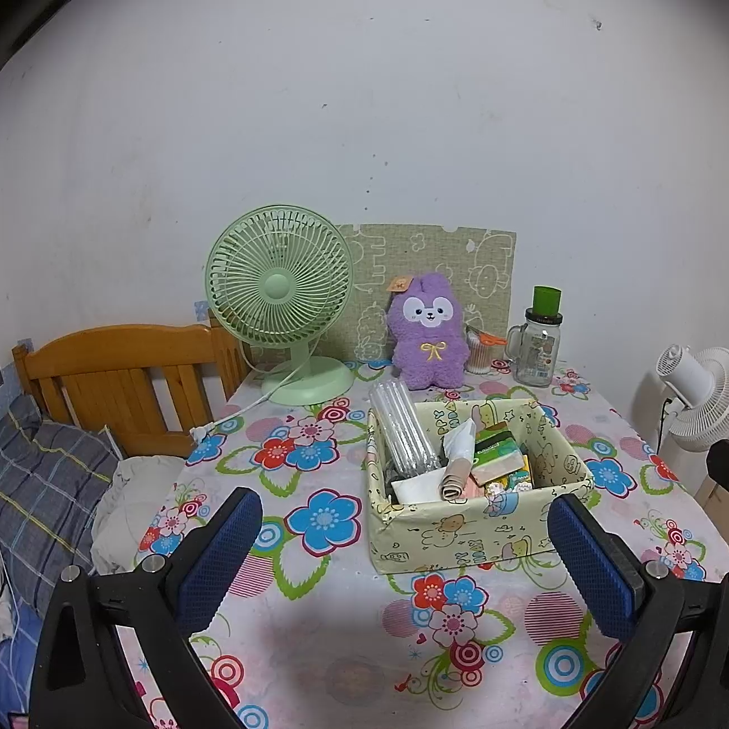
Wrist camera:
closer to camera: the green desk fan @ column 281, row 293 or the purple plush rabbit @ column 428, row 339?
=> green desk fan
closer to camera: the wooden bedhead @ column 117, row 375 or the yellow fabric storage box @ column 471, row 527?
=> yellow fabric storage box
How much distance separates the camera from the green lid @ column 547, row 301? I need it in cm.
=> 56.4
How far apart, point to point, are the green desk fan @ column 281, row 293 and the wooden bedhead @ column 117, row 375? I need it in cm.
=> 61.6
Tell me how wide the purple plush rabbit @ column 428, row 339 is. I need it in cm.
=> 12.7
